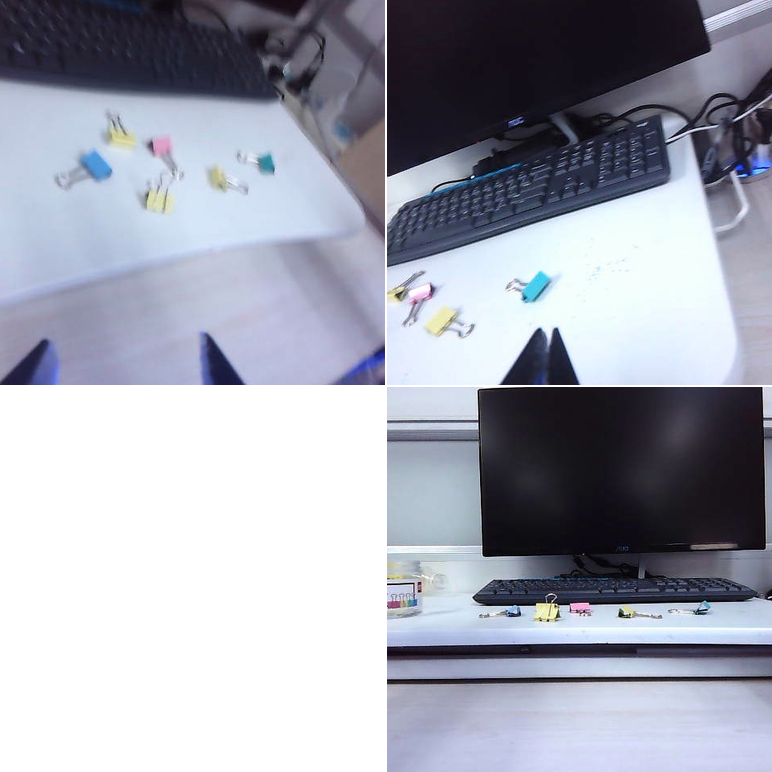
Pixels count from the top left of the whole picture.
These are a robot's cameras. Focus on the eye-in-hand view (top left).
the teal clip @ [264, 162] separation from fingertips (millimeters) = 400
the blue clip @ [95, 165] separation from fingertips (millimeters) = 242
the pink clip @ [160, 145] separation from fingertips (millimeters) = 304
